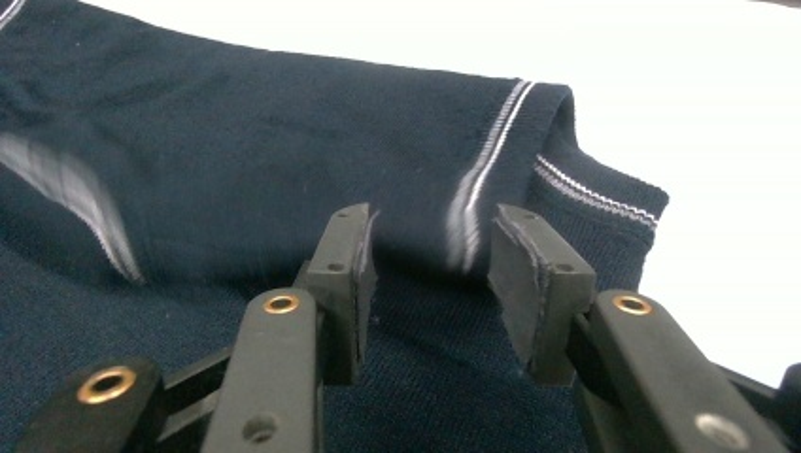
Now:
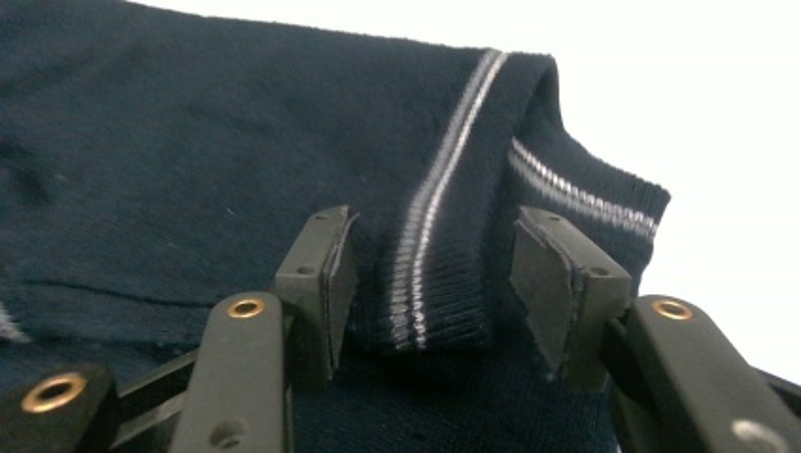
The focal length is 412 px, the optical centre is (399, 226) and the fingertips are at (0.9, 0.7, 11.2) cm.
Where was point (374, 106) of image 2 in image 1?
[425, 120]
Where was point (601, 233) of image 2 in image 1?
[611, 227]
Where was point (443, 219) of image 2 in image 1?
[478, 212]
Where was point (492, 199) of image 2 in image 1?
[520, 196]
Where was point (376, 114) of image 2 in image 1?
[427, 125]
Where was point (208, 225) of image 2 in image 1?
[289, 199]
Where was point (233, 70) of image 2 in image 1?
[303, 91]
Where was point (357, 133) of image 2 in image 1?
[412, 139]
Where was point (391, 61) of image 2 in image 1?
[438, 87]
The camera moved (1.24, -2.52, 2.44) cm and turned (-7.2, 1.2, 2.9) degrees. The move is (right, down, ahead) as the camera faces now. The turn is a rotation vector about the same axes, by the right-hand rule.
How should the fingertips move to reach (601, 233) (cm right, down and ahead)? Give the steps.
Match in image 1: (611, 227)
Lens distortion: small
With the camera's turn undone = (611, 227) rotated by (7.2, -1.2, -2.9) degrees = (601, 165)
Disparity in y = 165 - 233 = -68 px
Pixels from centre = 165 - 226 = -61 px
Depth = (focal length * move down - pixels from centre * move ahead) / disparity = (412 * (-2.52) - (-61) * 2.44) / (-68) = (-1038.24 - (-148.84)) / (-68) = -889.4 / (-68) = 13.1 cm
Right of the camera = (x - centre x) * depth / focal length = (601 - 399) * 13.1 / 412 = 6.4 cm
Down from the camera = (y - centre y) * depth / focal length = (233 - 226) * 13.1 / 412 = 0.2 cm
From the fingertips = (right, down, depth) - fingertips = (6.4, 0.2, 13.1) - (0.9, 0.7, 11.2) = (5.5, -0.5, 1.9) cm
Between the fingers? no
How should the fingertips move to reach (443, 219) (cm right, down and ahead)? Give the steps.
Match in image 1: (478, 212)
Lens distortion: small
With the camera's turn undone = (478, 212) rotated by (7.2, -1.2, -2.9) degrees = (468, 156)
Disparity in y = 156 - 219 = -63 px
Pixels from centre = 156 - 226 = -70 px
Depth = (focal length * move down - pixels from centre * move ahead) / disparity = (412 * (-2.52) - (-70) * 2.44) / (-63) = (-1038.24 - (-170.8)) / (-63) = -867.44 / (-63) = 13.8 cm
Right of the camera = (x - centre x) * depth / focal length = (443 - 399) * 13.8 / 412 = 1.5 cm
Down from the camera = (y - centre y) * depth / focal length = (219 - 226) * 13.8 / 412 = -0.2 cm
From the fingertips = (right, down, depth) - fingertips = (1.5, -0.2, 13.8) - (0.9, 0.7, 11.2) = (0.6, -0.9, 2.6) cm
Between the fingers? no
